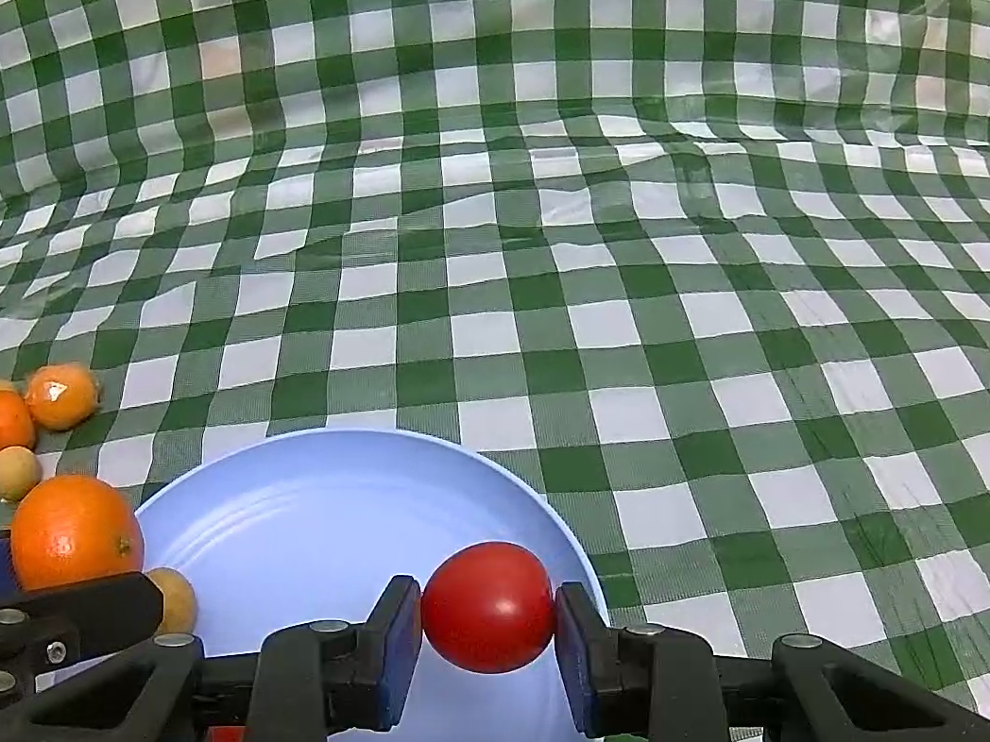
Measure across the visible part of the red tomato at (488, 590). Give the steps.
Real span ≈ 2.7 cm
Edges: (488, 542), (488, 673)
Span in the image = 673 - 542 = 131 px
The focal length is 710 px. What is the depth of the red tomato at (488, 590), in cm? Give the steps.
Depth = focal length * real span / span in the image = 710 * 2.7 / 131 = 14.6 cm
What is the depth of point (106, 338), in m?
0.37
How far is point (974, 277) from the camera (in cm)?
38.8
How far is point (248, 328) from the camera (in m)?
0.37
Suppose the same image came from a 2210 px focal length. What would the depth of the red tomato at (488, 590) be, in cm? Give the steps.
Depth = focal length * real span / span in the image = 2210 * 2.7 / 131 = 45.5 cm
